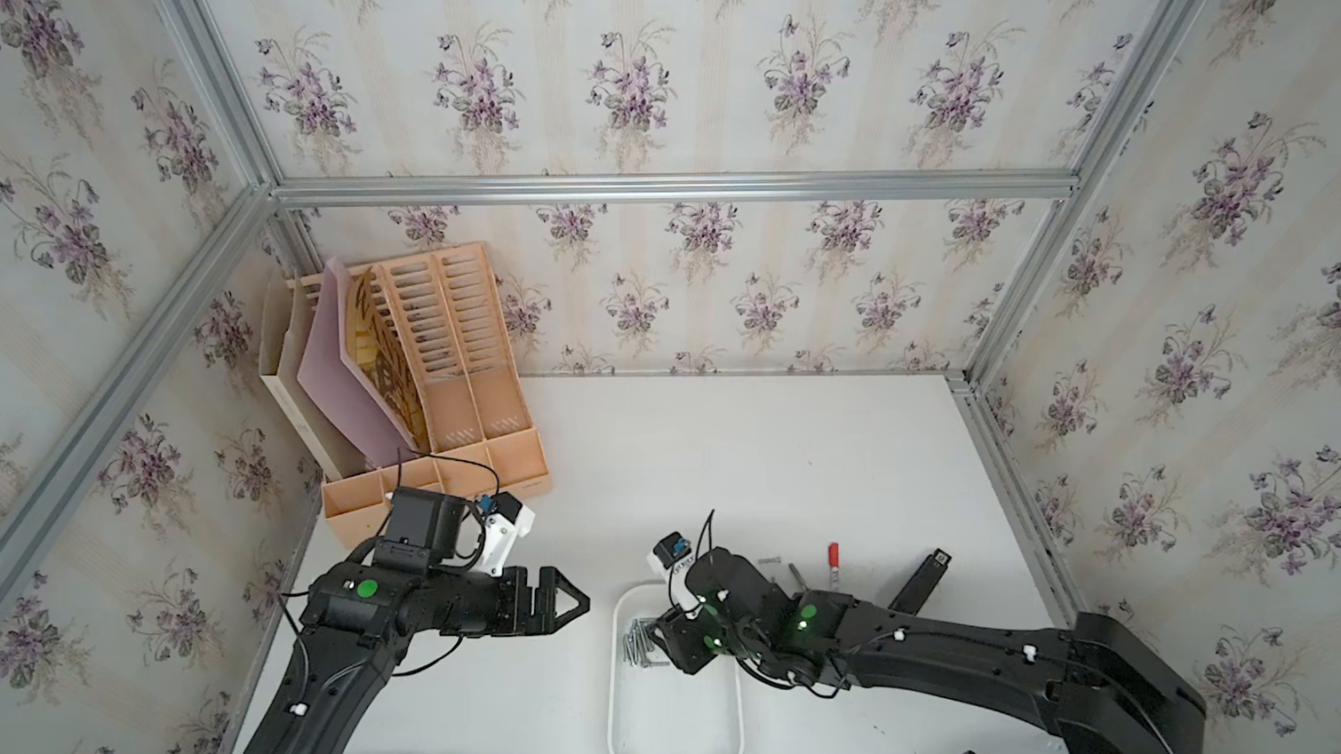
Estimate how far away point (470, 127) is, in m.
0.926
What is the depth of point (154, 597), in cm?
75.9
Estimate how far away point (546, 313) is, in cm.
117.7
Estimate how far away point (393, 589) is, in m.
0.507
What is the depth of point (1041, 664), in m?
0.465
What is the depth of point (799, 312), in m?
1.177
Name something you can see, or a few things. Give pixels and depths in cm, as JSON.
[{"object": "black rectangular object", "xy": [914, 593], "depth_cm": 94.7}, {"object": "beige folder", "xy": [283, 342], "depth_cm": 84.2}, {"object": "purple folder", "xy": [329, 376], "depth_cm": 85.6}, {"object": "patterned brown book", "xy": [377, 350], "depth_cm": 99.4}]
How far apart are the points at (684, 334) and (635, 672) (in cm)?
61.0
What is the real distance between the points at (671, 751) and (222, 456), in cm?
71.5
